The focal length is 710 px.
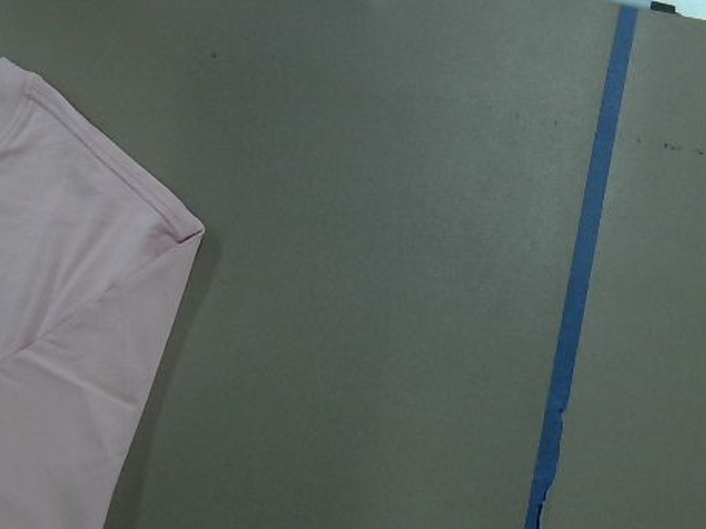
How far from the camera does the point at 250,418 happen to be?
345 mm

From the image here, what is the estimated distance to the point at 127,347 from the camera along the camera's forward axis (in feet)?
1.160

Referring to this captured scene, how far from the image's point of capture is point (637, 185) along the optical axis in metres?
0.372

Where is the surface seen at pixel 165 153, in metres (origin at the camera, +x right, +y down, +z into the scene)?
(-0.100, -0.059, 0.380)

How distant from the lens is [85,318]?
0.357 meters

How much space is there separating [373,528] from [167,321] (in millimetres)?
142

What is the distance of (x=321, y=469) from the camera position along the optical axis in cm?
33.8

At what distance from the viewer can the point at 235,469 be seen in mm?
339

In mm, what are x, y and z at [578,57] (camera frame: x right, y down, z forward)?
(122, -112, 390)

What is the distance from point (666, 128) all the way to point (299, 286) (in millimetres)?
210

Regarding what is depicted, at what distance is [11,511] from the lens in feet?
1.095

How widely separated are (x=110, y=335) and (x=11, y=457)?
0.241 feet

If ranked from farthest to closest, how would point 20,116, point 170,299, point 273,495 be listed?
point 20,116, point 170,299, point 273,495

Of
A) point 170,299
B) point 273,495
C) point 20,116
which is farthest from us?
point 20,116

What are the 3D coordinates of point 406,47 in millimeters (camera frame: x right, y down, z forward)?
(29, -119, 393)

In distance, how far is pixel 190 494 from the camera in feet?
1.102

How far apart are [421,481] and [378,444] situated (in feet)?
0.087

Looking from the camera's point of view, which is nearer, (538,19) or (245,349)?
(245,349)

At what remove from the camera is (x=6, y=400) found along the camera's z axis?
34.7 centimetres

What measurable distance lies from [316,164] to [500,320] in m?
0.125

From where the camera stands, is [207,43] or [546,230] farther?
[207,43]

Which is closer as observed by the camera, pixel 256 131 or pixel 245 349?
pixel 245 349

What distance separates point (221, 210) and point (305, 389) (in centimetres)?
10.3
